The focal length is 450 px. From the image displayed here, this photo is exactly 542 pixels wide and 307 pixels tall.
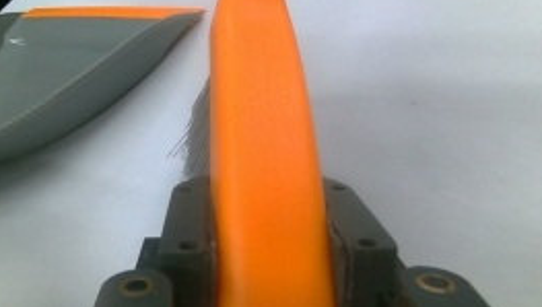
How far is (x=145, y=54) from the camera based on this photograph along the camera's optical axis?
0.22m

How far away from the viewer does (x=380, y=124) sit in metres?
0.17

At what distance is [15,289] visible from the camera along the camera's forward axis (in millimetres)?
169

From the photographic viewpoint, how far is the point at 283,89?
96 millimetres

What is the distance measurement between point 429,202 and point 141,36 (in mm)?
153

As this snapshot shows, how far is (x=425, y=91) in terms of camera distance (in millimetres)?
168

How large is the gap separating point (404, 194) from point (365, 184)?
1.3 cm

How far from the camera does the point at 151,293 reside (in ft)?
0.21

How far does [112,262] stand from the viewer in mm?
163

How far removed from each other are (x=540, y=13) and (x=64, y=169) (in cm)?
20.6

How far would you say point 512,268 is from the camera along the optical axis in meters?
0.12

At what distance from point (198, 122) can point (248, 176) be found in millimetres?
116

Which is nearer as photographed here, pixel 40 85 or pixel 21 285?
pixel 21 285

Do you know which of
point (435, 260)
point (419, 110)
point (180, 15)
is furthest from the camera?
point (180, 15)

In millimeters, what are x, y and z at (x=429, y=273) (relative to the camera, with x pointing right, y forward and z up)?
(25, 74, -19)

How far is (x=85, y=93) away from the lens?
8.17 inches

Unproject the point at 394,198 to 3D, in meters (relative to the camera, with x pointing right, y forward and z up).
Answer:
(0.038, 0.144, -0.014)

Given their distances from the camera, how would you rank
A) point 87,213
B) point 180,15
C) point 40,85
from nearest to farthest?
1. point 87,213
2. point 180,15
3. point 40,85

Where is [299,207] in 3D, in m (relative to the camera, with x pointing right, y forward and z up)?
(0.005, 0.085, -0.010)

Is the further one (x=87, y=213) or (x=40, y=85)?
(x=40, y=85)

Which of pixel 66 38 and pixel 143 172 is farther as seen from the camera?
pixel 66 38

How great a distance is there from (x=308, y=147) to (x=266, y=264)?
26 millimetres

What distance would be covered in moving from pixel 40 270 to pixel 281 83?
13.7 cm
